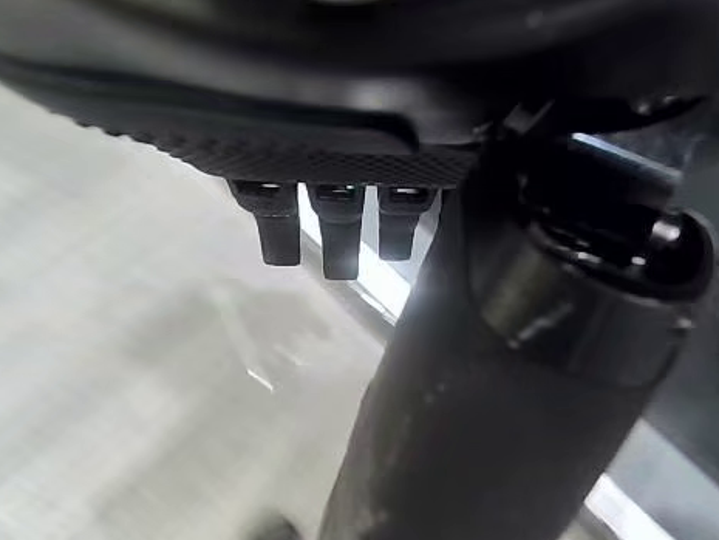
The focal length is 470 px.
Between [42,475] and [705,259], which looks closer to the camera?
[705,259]

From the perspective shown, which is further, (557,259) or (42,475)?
(42,475)

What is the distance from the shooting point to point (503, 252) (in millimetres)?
63

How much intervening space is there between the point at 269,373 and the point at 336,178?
21.49 inches

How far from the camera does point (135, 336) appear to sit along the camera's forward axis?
618 mm

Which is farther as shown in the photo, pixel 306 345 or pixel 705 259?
pixel 306 345

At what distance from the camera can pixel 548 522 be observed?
80 millimetres

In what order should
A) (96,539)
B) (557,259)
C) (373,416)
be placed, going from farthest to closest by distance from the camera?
(96,539) > (373,416) > (557,259)

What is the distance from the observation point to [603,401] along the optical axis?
0.064 metres

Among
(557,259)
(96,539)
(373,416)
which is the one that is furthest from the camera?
(96,539)

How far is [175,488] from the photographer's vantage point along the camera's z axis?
551 millimetres

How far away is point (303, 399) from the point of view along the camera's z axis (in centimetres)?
59.0

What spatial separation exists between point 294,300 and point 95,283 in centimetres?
26.1

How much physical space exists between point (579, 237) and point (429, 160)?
27 millimetres

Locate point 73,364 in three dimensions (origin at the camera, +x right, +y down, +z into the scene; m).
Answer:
(-0.350, 0.116, 0.604)

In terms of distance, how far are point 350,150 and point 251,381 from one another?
0.565 meters

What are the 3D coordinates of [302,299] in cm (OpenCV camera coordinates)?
(-7.6, 4.0, 63.8)

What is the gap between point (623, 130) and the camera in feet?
0.207

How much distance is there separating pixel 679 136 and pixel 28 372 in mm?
710

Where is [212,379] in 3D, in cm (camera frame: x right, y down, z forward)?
(-18.2, 13.7, 59.8)

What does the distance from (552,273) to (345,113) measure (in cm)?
3.4

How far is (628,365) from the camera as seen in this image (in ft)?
0.201

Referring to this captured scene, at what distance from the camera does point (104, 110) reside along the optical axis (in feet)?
0.208
